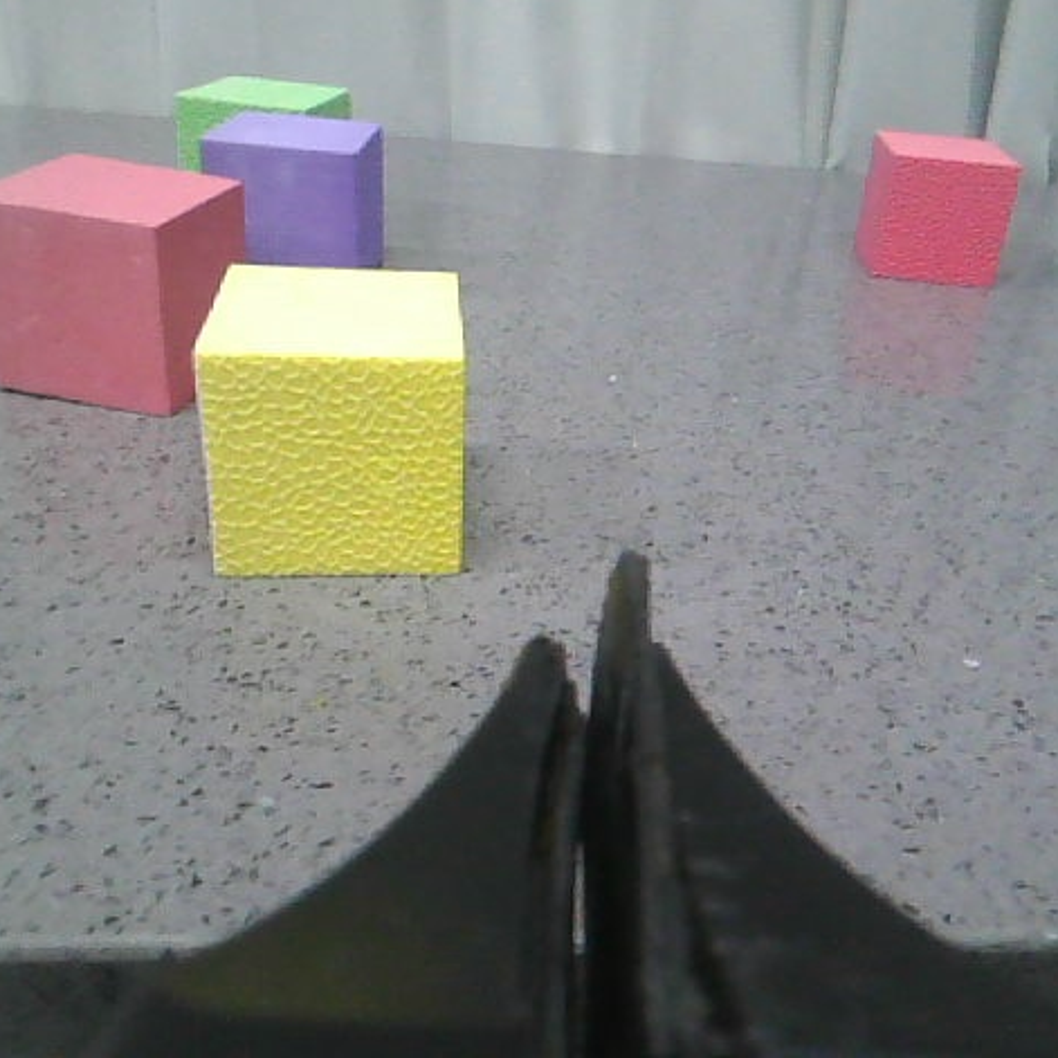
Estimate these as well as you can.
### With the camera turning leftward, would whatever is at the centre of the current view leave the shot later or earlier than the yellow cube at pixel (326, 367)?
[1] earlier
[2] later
1

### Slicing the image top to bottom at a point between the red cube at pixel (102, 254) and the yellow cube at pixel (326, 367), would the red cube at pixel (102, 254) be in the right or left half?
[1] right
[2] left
2

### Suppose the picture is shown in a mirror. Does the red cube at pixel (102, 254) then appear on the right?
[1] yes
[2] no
1

